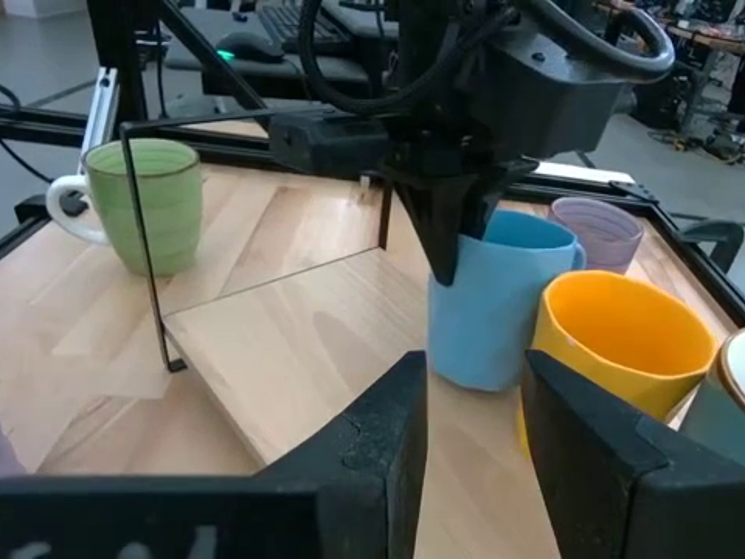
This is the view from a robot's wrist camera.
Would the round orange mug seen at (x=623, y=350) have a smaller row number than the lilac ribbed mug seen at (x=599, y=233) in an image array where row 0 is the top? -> No
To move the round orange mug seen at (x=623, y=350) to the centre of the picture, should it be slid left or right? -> Left
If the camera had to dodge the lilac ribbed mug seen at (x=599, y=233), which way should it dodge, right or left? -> Left
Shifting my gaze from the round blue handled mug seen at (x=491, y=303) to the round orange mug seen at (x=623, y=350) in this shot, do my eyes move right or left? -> Right
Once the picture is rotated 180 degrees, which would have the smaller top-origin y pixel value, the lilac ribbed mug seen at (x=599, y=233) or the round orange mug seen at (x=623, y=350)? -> The round orange mug
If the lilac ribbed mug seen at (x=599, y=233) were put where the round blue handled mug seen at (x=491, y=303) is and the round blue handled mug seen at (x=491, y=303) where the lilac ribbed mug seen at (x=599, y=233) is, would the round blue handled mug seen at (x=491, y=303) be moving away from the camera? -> Yes
